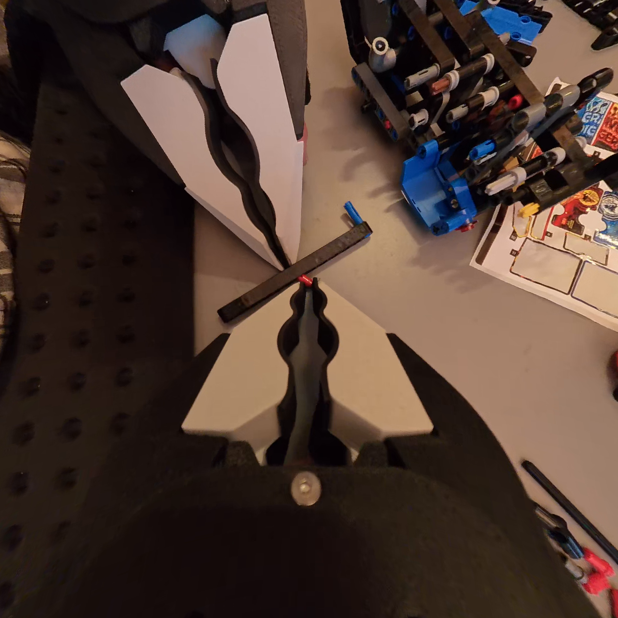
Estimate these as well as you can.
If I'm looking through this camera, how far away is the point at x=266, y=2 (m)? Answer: 0.094
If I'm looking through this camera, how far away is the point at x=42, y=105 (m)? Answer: 0.168
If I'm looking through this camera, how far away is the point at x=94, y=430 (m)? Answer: 0.123
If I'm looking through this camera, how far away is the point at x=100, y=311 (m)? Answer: 0.136
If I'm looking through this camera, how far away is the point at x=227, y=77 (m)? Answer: 0.104
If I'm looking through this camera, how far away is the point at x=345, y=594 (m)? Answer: 0.038
